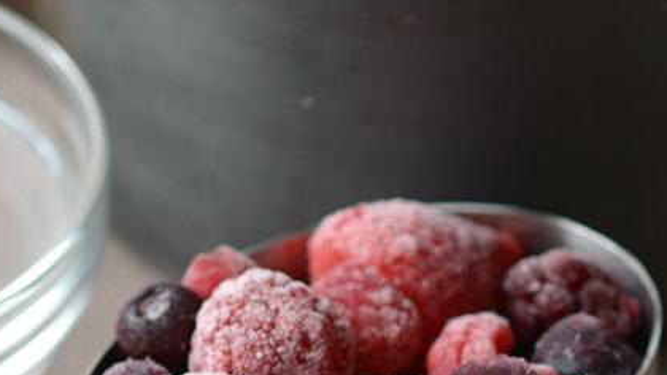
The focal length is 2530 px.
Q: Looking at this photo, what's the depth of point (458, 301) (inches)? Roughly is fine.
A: 18 in
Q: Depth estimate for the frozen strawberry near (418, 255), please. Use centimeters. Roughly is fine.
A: 45 cm
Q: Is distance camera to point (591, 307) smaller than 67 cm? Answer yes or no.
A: yes
